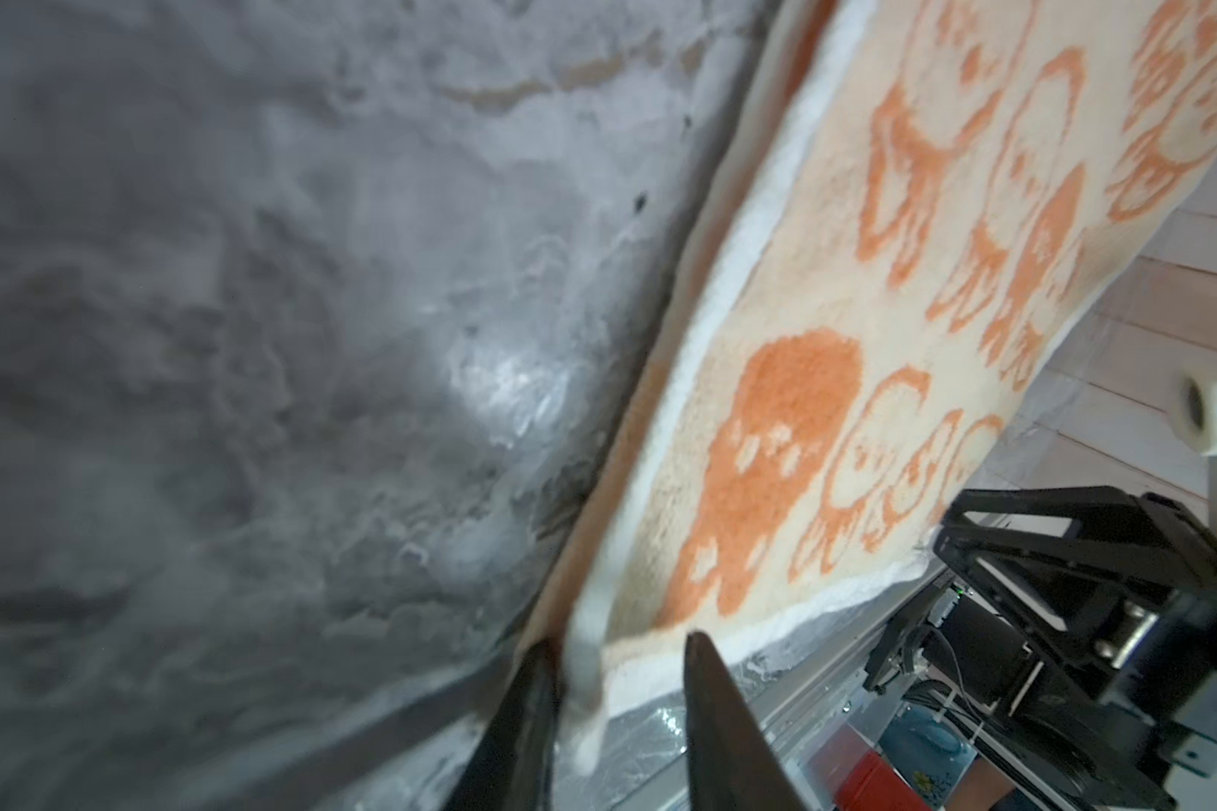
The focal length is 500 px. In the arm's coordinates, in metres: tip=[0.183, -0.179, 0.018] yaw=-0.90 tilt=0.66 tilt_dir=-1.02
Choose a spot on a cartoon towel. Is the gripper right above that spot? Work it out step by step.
Cartoon towel: at (1003, 71)
Where the gripper would land: (610, 661)
Gap right in the image ≈ 0.099 m
Gap up in the image ≈ 0.089 m
Image right, in the arm's axes = (cos(yaw), sin(yaw)) = (cos(-0.90), sin(-0.90)) = (0.622, -0.783)
Image up, in the arm's axes = (-sin(yaw), cos(yaw)) = (0.783, 0.622)
Move = gap right · image right + gap up · image up = 0.099 · (0.622, -0.783) + 0.089 · (0.783, 0.622) = (0.131, -0.022) m
Target = tip + move = (0.183, -0.179) + (0.131, -0.022) = (0.314, -0.201) m
Distance to move = √(0.131² + (-0.022)²) = 0.133 m
Lined up (within 0.02 m)? 0.133 ≥ 0.02, so no
